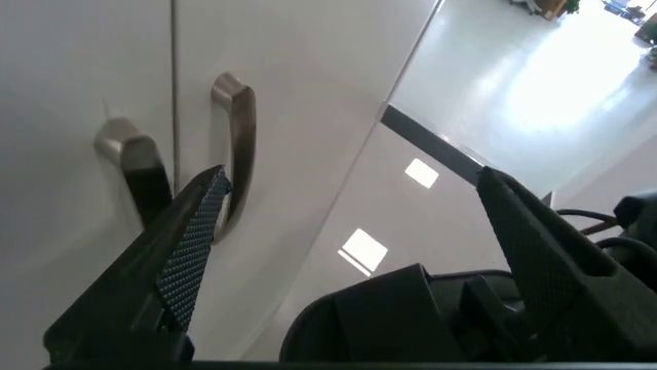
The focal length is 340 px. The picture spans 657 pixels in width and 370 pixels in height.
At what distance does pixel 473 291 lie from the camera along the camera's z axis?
0.262 meters

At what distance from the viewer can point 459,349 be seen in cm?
22.6

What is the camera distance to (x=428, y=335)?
0.767 feet

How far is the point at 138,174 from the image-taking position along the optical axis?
10.2cm

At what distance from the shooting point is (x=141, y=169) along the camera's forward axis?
102 millimetres
